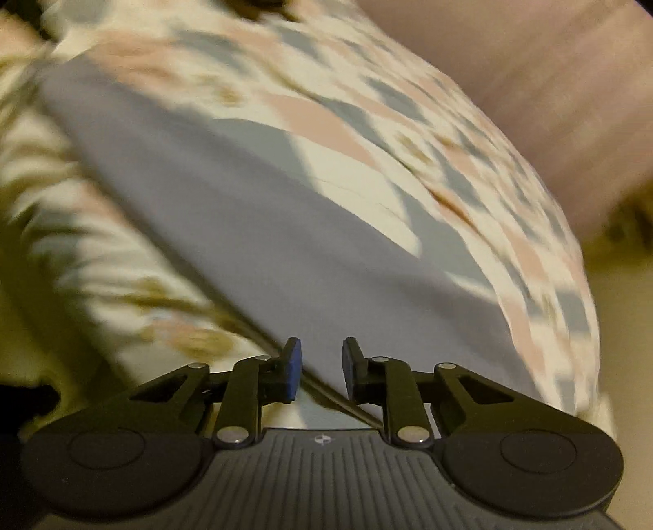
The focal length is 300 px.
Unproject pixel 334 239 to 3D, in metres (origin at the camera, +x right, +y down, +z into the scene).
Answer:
(0.007, -0.033, 0.253)

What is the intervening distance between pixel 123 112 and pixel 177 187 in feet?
0.387

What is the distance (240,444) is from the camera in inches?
2.11

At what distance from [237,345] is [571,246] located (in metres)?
1.306

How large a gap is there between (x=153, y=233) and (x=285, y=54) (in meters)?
0.471

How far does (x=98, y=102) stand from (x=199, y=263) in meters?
0.210

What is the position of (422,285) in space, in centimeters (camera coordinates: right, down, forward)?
(9.2, 0.7, 27.8)

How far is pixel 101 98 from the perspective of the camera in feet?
0.639

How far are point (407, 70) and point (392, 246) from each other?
33.52 inches

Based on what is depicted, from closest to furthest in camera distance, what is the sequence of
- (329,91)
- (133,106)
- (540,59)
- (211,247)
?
(211,247)
(133,106)
(329,91)
(540,59)

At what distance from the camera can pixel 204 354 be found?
0.171m

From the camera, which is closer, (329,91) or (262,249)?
(262,249)

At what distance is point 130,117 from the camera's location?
8.06 inches

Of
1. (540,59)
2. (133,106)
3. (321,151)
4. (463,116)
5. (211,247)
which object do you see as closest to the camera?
(211,247)

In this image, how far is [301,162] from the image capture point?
29.4 cm

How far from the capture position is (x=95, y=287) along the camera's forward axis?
154 millimetres

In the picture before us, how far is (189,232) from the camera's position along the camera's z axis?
0.596ft

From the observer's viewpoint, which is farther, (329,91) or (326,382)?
(329,91)

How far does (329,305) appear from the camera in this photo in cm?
21.6

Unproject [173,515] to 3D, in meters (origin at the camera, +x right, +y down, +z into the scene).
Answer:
(-0.024, 0.038, 0.033)

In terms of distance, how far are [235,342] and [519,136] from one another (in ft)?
6.622

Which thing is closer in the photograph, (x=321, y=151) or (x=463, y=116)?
(x=321, y=151)

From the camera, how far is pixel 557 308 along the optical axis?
564 mm
